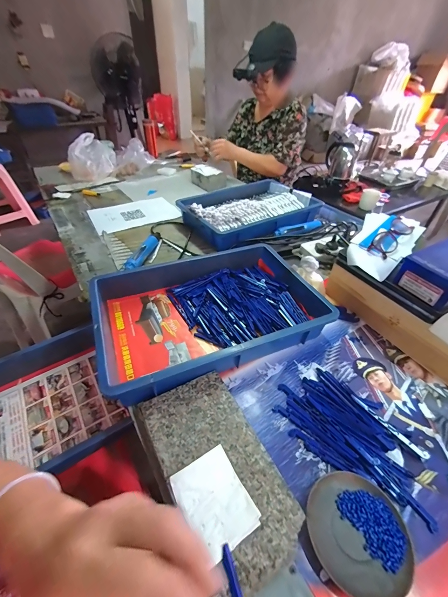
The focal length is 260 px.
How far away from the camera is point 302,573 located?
28.4 centimetres

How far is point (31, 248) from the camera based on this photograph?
117.2cm

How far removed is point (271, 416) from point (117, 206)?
3.128 feet

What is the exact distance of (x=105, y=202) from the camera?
1045mm

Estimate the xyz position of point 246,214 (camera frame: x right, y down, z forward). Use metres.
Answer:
(0.078, -0.291, 0.894)

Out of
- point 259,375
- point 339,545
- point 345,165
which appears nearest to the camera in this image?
point 339,545

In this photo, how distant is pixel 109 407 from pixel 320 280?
22.15 inches

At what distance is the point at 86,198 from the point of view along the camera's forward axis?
105.4 cm

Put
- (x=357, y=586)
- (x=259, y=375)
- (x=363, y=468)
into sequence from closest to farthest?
(x=357, y=586), (x=363, y=468), (x=259, y=375)

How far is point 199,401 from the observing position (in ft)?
1.33

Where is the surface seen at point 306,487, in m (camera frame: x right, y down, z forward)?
(0.111, 0.254, 0.347)

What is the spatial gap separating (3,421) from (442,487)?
799mm

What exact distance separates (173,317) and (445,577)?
20.86 inches

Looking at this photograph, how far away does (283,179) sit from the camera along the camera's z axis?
129.2cm

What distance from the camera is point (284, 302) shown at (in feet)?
1.90

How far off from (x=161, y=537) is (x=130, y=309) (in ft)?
1.57

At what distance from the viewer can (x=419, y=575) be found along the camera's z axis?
292 millimetres

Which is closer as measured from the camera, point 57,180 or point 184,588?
point 184,588

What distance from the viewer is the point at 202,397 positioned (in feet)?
1.35

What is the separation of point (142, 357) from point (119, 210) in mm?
711

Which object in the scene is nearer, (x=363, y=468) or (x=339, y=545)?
(x=339, y=545)

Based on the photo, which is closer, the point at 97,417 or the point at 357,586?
the point at 357,586

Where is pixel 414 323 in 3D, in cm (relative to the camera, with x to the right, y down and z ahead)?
(36.6, 4.9, 49.4)
